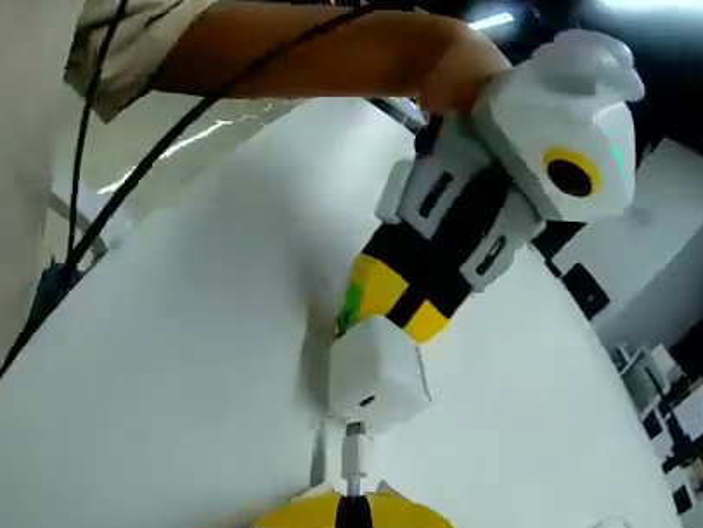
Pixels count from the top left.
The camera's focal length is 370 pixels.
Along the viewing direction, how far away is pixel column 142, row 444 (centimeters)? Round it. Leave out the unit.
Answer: 9
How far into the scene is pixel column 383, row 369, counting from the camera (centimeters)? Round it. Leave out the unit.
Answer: 13
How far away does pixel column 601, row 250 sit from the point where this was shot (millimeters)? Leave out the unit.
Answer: 2460
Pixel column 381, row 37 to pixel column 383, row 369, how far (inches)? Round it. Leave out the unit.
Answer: 8
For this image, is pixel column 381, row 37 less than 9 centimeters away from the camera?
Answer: no
